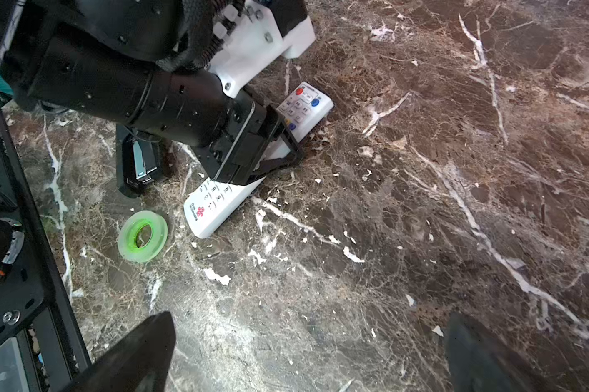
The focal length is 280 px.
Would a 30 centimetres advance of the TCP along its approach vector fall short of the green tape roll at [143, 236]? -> No
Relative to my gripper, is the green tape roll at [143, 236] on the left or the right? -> Left
